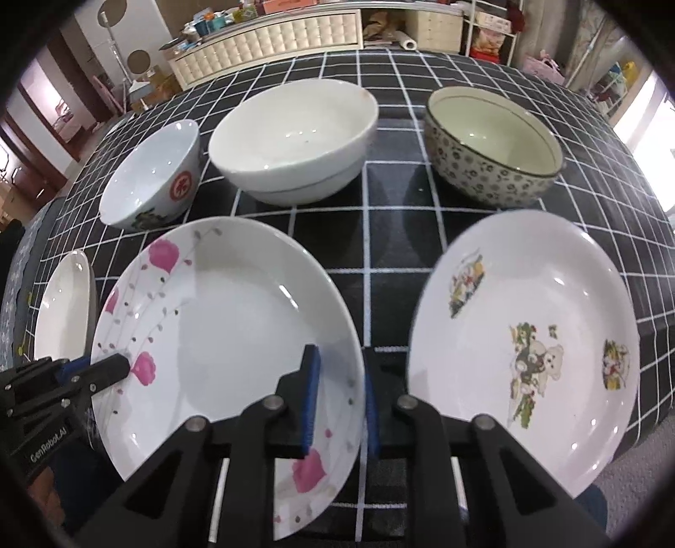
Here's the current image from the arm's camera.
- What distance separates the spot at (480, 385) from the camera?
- 117 mm
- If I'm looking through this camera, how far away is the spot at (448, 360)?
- 120 mm
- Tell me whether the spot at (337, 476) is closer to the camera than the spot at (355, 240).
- Yes
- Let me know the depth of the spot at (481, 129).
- 159 mm
